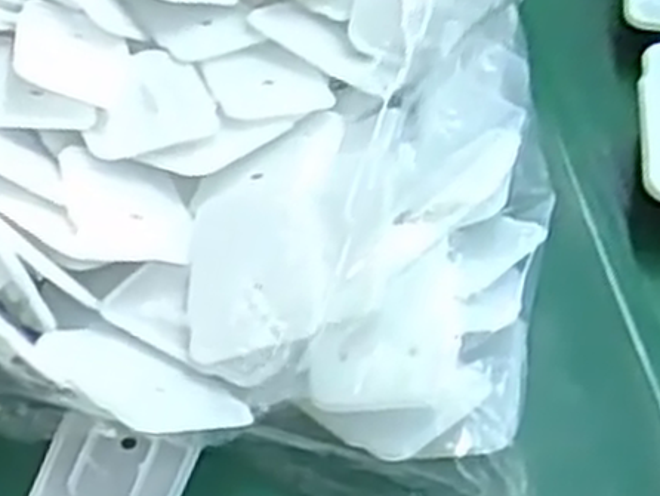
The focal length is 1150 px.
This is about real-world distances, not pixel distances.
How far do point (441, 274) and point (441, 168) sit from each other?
35 mm

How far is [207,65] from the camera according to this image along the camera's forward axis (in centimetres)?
44.3

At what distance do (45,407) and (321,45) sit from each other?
0.182 meters

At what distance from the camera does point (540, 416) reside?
1.197ft

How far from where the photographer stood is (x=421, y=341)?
339 millimetres

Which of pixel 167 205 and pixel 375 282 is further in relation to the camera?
pixel 167 205

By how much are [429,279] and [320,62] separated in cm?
12.7

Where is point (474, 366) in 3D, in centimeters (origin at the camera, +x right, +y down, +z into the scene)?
(4.2, 3.4, 33.9)

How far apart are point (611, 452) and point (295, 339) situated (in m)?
0.103

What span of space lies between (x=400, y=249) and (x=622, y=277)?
0.113m

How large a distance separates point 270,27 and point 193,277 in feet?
0.433

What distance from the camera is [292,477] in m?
0.341

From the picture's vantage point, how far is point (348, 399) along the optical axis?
335 millimetres

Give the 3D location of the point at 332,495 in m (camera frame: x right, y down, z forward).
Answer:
(0.001, 0.072, 0.338)

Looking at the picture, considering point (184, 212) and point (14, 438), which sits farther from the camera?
point (184, 212)

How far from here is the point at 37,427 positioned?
0.348 meters

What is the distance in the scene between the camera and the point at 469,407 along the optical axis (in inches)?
13.11

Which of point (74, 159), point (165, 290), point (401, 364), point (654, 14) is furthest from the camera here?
point (654, 14)

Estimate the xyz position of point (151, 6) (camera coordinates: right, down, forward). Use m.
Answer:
(-0.072, -0.098, 0.464)

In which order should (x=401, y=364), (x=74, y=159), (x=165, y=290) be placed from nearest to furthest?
1. (x=401, y=364)
2. (x=165, y=290)
3. (x=74, y=159)

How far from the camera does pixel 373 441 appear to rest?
333mm

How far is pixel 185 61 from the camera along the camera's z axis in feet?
1.464

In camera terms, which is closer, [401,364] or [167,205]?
[401,364]
